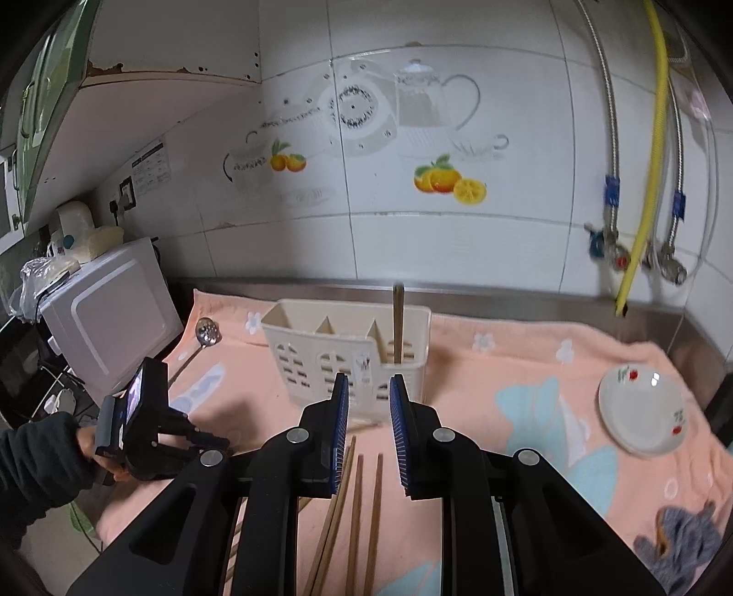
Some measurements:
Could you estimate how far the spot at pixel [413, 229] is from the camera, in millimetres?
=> Around 391 mm
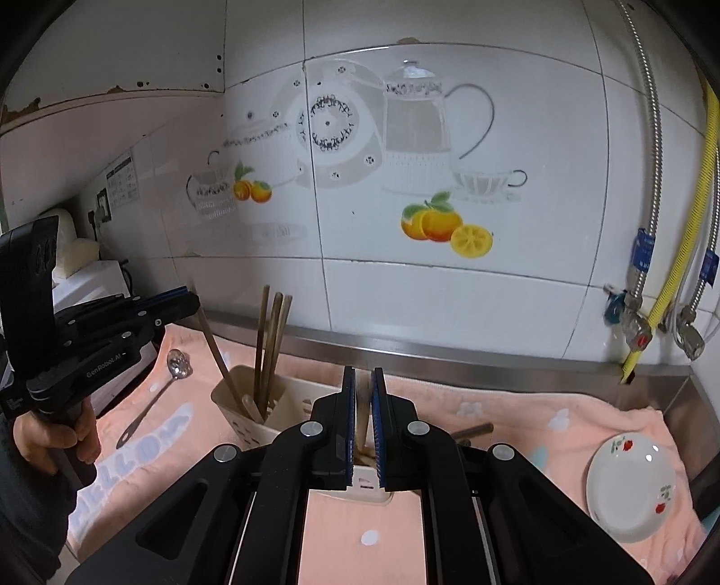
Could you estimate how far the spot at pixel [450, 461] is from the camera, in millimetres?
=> Around 63 mm
